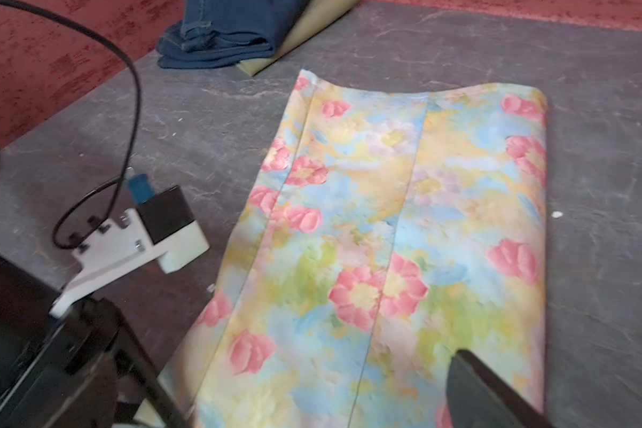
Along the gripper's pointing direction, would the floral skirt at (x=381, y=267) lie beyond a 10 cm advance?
Yes.
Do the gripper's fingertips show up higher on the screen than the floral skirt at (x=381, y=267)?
No.
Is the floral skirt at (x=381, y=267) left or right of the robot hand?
Right.
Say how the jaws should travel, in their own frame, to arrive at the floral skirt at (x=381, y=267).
7.7 cm to the right, 9.4 cm down, 15.0 cm forward.
